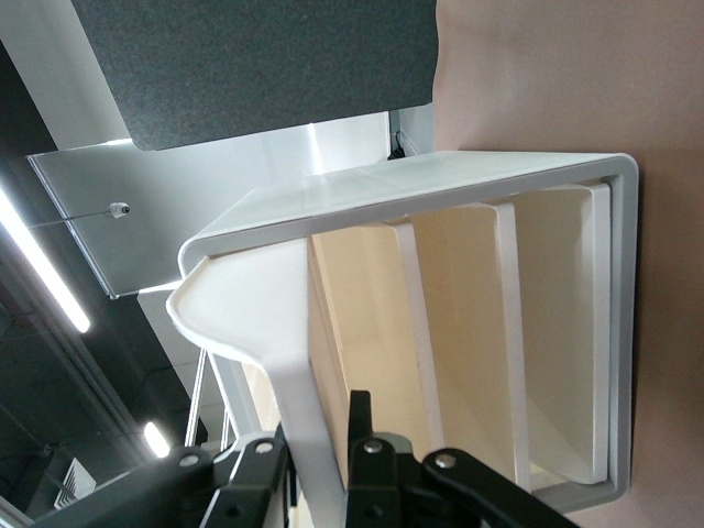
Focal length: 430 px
If you stretched a string from the spot at [576, 397] straight to the spot at [556, 168], how long would it be? Use cm. Answer in JSON. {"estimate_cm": 20.3}
What is the distance between the camera and the spot at [554, 377]? Use cm. Answer in JSON. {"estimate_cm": 37.3}
Tell me the distance between the camera and the spot at [483, 188]. Use cm. Answer in JSON. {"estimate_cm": 25.9}
Estimate the distance between the camera and the spot at [576, 397]. Use cm. Answer in JSON. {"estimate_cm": 35.5}
Tell me the distance between the camera and the spot at [549, 234]. Use cm. Answer in JSON. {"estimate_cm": 32.1}
Can you tell how far the spot at [556, 168] is from the camera? Use cm. Answer in JSON. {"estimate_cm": 26.3}
Estimate, in the real 3D scene, the distance from the spot at [554, 377] to the spot at [647, 48]. Use cm. Answer in JSON. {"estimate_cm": 25.7}
From the camera, how far is the spot at [647, 48]? Use cm. Answer in JSON. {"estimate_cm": 25.1}
